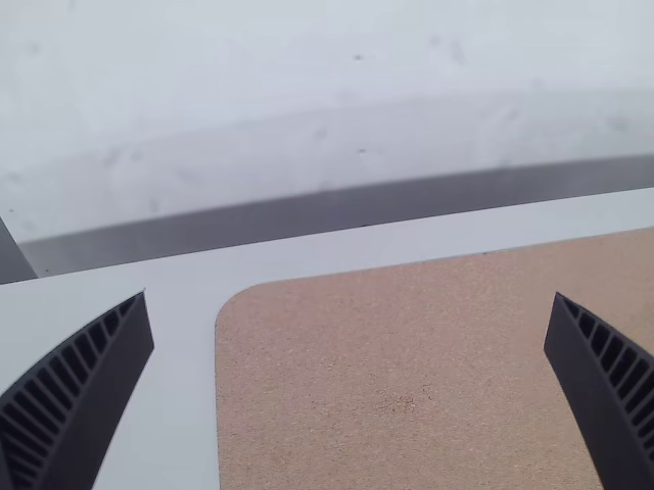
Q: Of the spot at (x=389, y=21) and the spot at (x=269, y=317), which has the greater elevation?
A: spot at (x=389, y=21)
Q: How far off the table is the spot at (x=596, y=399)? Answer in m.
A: 0.254
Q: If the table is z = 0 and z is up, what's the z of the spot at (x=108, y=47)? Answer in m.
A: 0.086
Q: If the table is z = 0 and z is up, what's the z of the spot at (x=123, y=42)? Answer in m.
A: 0.087
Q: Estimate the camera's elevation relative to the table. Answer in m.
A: 0.355
